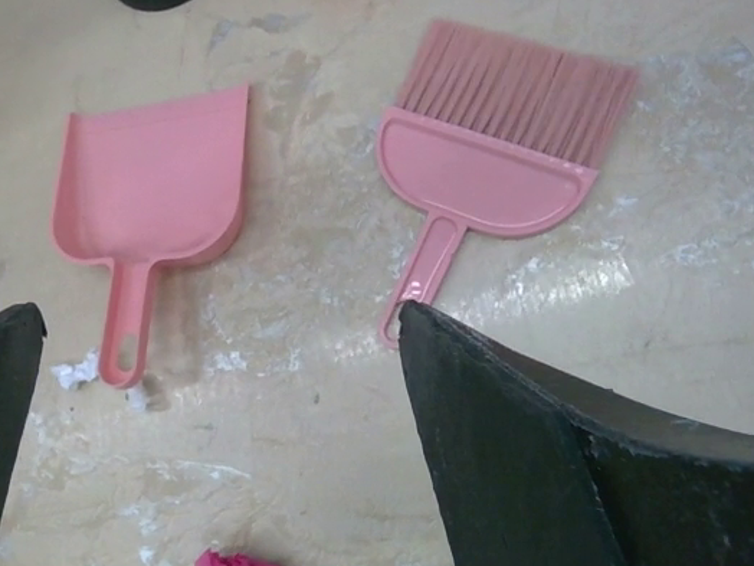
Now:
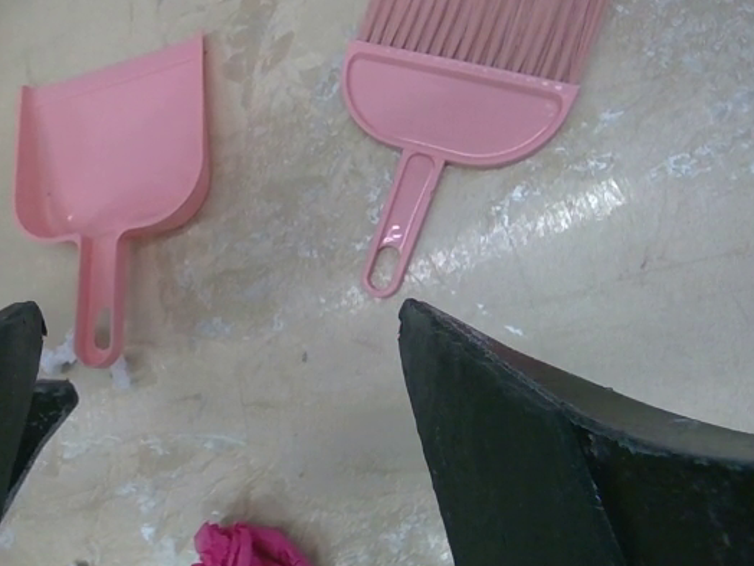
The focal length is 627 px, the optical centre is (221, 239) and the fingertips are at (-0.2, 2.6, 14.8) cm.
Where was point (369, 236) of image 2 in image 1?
[389, 290]
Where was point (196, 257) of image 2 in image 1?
[221, 292]
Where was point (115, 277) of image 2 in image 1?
[143, 303]
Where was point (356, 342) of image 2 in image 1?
[367, 389]
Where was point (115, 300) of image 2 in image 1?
[141, 325]
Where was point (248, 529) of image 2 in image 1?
[247, 560]
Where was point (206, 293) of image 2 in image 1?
[227, 327]
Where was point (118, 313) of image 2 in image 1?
[143, 338]
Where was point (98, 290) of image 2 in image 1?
[125, 313]
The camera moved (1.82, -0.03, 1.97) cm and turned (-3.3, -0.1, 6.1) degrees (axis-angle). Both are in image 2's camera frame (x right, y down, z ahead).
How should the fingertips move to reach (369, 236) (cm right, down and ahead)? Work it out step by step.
In image 1: (389, 290)
Lens distortion: small
With the camera's turn undone = (389, 290) rotated by (3.3, 0.1, -6.1) degrees = (392, 236)
Disparity in x = 392 - 369 = 23 px
Pixels from centre = 392 - 221 = 171 px
Depth = (focal length * move right - pixels from centre * move ahead) / disparity = (627 * 1.82 - 171 * 1.97) / 23 = (1141.14 - 336.87) / 23 = 804.27 / 23 = 35.0 cm
Right of the camera = (x - centre x) * depth / focal length = (369 - 221) * 35.0 / 627 = 8.3 cm
Down from the camera = (y - centre y) * depth / focal length = (236 - 239) * 35.0 / 627 = -0.2 cm
From the fingertips = (right, down, depth) - fingertips = (8.3, -0.2, 35.0) - (-0.2, 2.6, 14.8) = (8.5, -2.8, 20.2) cm
Between the fingers? no
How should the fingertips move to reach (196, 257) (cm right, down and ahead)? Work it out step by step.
In image 1: (221, 292)
Lens distortion: small
With the camera's turn undone = (221, 292) rotated by (3.3, 0.1, -6.1) degrees = (226, 255)
Disparity in x = 226 - 196 = 30 px
Pixels from centre = 226 - 221 = 5 px
Depth = (focal length * move right - pixels from centre * move ahead) / disparity = (627 * 1.82 - 5 * 1.97) / 30 = (1141.14 - 9.85) / 30 = 1131.29 / 30 = 37.7 cm
Right of the camera = (x - centre x) * depth / focal length = (196 - 221) * 37.7 / 627 = -1.5 cm
Down from the camera = (y - centre y) * depth / focal length = (257 - 239) * 37.7 / 627 = 1.1 cm
From the fingertips = (right, down, depth) - fingertips = (-1.5, 1.1, 37.7) - (-0.2, 2.6, 14.8) = (-1.3, -1.5, 22.9) cm
Between the fingers? no
